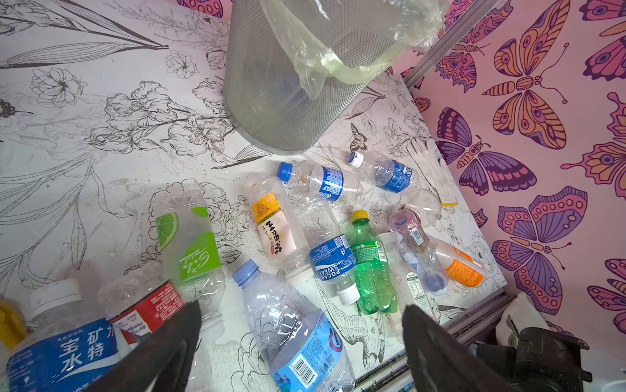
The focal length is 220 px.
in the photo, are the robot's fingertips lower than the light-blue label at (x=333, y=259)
Yes

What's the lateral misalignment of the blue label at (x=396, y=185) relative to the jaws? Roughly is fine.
21 cm right

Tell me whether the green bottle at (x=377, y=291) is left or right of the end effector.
Right

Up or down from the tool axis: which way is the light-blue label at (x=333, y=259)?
Down

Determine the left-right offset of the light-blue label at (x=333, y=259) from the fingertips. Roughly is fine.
4 cm right

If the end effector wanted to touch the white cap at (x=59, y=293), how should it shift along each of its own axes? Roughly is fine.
22 cm left / 8 cm down / 7 cm forward

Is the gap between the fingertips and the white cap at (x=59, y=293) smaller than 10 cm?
No

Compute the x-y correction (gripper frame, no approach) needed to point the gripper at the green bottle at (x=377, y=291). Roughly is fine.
11 cm right / 19 cm down

